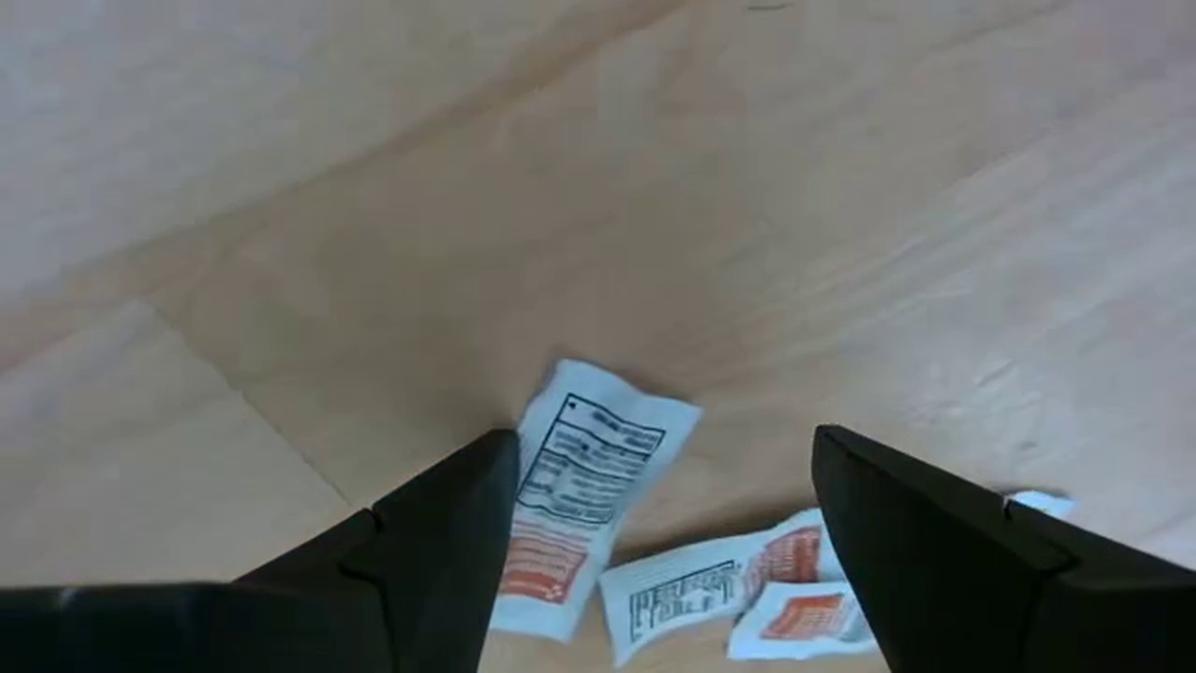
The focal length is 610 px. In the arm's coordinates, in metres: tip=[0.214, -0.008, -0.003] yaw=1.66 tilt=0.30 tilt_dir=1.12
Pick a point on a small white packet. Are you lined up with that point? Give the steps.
Small white packet: pixel (604, 432)
Spot straight below the gripper: (650, 432)
Gap right in the picture ≈ -0.009 m
Gap up in the picture ≈ 0.002 m
Picture right, in the arm's axes = (cos(yaw), sin(yaw)) = (cos(1.66), sin(1.66)) = (-0.089, 0.996)
Picture up, in the arm's axes = (-sin(yaw), cos(yaw)) = (-0.996, -0.089)
Move = gap right * picture right + gap up * picture up = -0.009 * (-0.089, 0.996) + 0.002 * (-0.996, -0.089) = (-0.001, -0.009) m
Target = tip + move = (0.214, -0.008) + (-0.001, -0.009) = (0.213, -0.017) m
Length of the move = sqrt((-0.001)^2 + (-0.009)^2) = 0.009 m
Lined up (within 0.02 m)? 0.009 < 0.02, so yes
